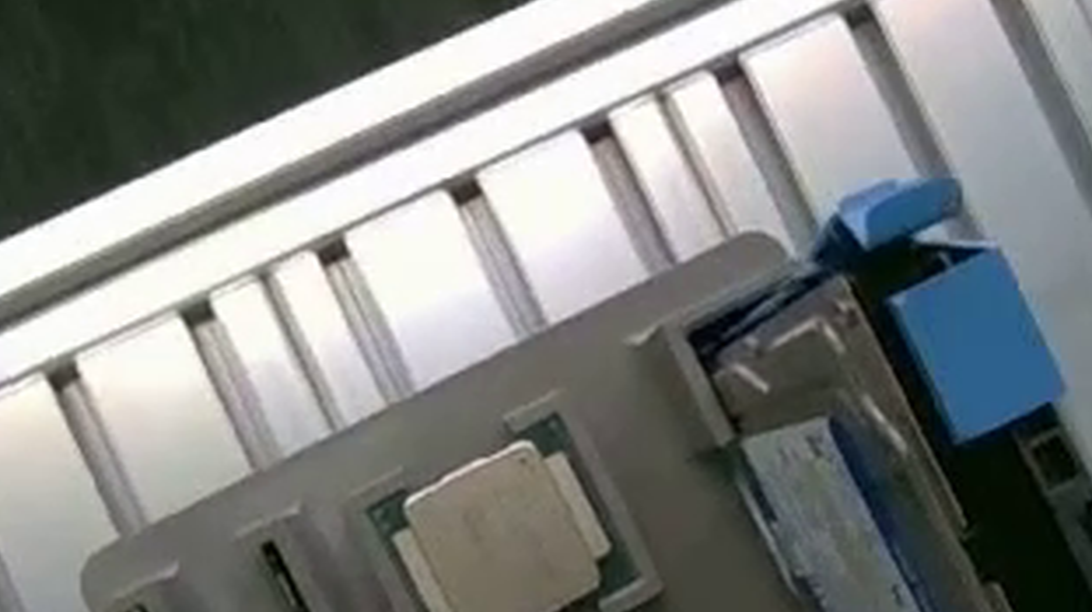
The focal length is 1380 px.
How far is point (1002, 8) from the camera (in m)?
0.389
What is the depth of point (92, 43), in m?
1.221
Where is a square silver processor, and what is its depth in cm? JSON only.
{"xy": [502, 543], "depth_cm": 35.1}
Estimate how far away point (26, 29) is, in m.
1.220
